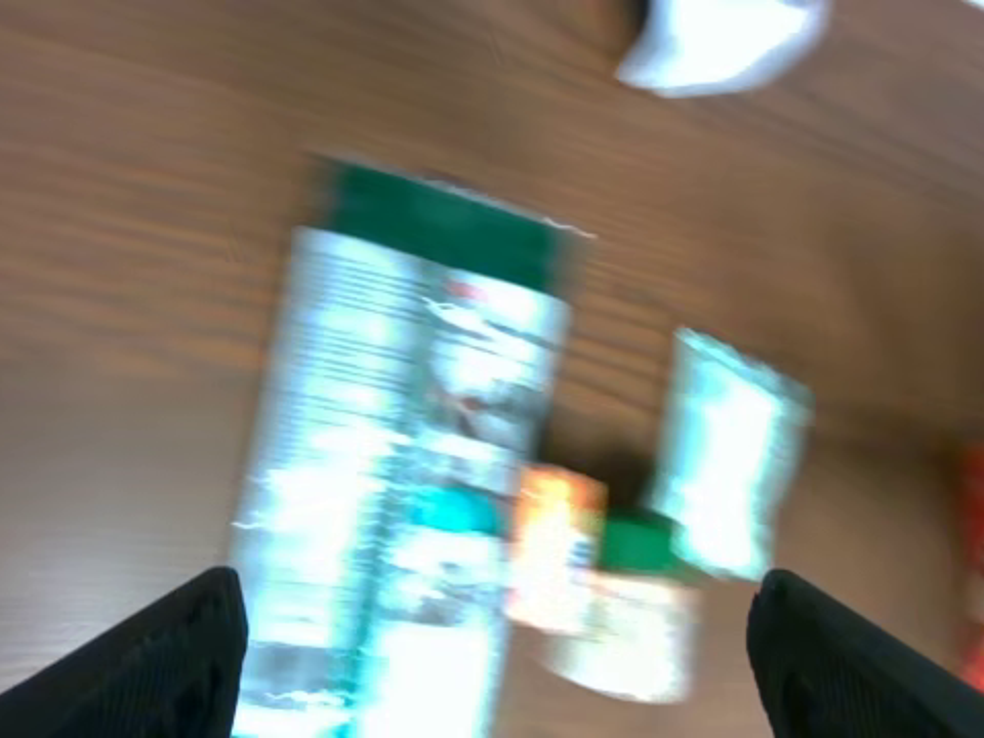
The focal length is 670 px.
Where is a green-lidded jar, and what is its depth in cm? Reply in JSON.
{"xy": [626, 657], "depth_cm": 32.0}
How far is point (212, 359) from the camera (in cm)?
31.2
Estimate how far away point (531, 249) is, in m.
0.371
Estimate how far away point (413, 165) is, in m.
0.349
